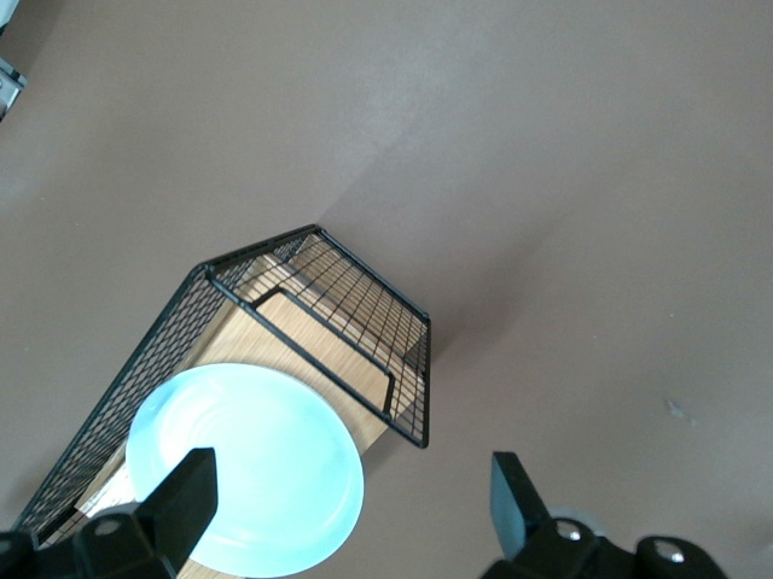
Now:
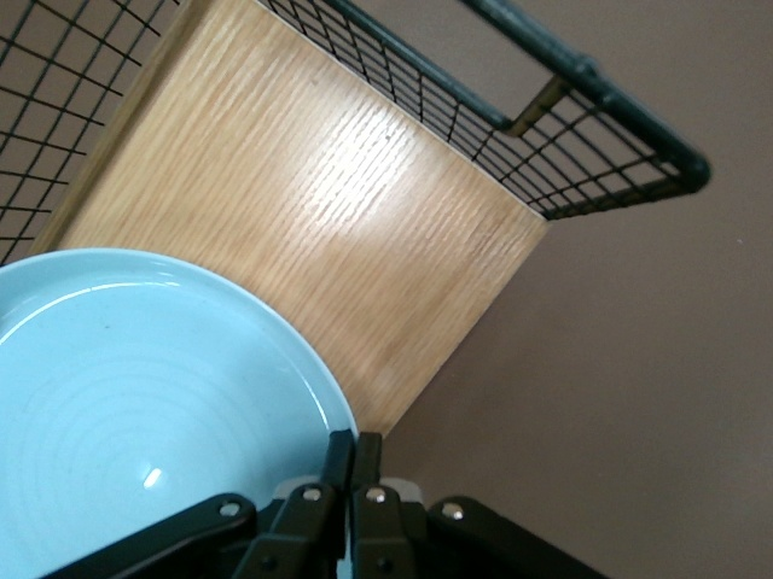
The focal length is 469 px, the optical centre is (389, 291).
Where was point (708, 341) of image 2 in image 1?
[570, 397]
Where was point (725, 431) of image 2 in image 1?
[576, 451]
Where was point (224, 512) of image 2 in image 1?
on the gripper
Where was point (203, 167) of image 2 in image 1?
[257, 347]
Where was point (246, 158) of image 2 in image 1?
[279, 345]
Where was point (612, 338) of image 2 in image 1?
[508, 391]
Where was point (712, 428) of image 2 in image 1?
[568, 449]
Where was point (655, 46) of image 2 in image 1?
[547, 210]
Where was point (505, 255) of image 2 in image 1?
[404, 399]
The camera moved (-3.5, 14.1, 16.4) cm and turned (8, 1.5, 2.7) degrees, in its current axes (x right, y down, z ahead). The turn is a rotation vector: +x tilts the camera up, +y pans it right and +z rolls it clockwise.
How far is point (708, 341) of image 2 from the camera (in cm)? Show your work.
In image 1: (570, 397)
Lens distortion: small
With the camera's turn undone = (570, 397) rotated by (-8, -1.5, -2.7) degrees = (570, 458)
Disparity in x = 570 - 708 = -138 px
Pixels from centre = 570 - 389 = 181 px
Depth = (focal length · move right - pixels from centre · move ahead) / disparity = (469 · (-3.5) - 181 · 16.4) / (-138) = (-1641.5 - 2968.4) / (-138) = -4609.9 / (-138) = 33.4 cm
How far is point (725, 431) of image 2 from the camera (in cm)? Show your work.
In image 1: (576, 451)
Lens distortion: small
With the camera's turn undone = (576, 451) rotated by (-8, -1.5, -2.7) degrees = (582, 517)
Disparity in x = 582 - 725 = -143 px
Pixels from centre = 582 - 389 = 193 px
Depth = (focal length · move right - pixels from centre · move ahead) / disparity = (469 · (-3.5) - 193 · 16.4) / (-143) = (-1641.5 - 3165.2) / (-143) = -4806.7 / (-143) = 33.6 cm
